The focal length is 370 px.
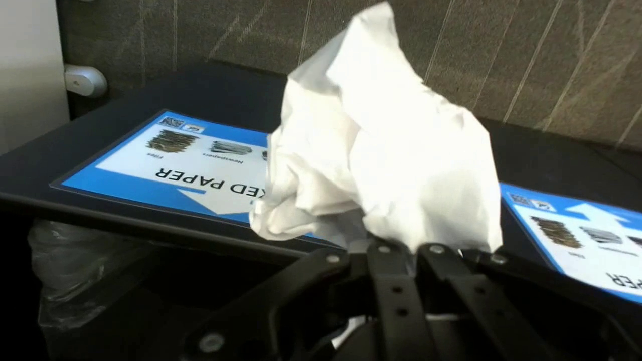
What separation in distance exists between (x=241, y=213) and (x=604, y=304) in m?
0.289

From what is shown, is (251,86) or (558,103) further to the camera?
(558,103)

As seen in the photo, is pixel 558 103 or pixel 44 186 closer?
pixel 44 186

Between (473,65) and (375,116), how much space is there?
2.755ft

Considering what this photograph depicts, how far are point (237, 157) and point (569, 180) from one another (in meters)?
0.552

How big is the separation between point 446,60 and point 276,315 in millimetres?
881

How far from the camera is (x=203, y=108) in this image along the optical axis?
569mm

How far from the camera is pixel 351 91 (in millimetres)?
130

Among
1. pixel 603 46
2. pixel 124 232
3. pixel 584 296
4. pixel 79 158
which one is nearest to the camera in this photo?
pixel 584 296

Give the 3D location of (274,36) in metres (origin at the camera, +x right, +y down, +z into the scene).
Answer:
(-0.111, -0.339, 0.852)

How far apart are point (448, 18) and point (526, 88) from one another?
0.838 ft

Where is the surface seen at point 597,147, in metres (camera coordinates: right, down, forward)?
(0.669, -0.086, 0.896)

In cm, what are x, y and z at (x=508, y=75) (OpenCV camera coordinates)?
(43.8, -25.2, 86.7)

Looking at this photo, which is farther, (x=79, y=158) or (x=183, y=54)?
(x=183, y=54)

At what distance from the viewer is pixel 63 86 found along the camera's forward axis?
93.6 cm

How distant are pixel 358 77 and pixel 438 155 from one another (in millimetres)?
40

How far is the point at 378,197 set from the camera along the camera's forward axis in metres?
0.130

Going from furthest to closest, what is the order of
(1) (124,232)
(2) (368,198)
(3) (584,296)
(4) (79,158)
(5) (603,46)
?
(5) (603,46), (4) (79,158), (1) (124,232), (2) (368,198), (3) (584,296)

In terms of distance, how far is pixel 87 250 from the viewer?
14.83 inches

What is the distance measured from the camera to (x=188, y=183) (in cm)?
36.8

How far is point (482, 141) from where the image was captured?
5.07 inches

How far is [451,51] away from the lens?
84.9 cm

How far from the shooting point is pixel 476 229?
0.418ft
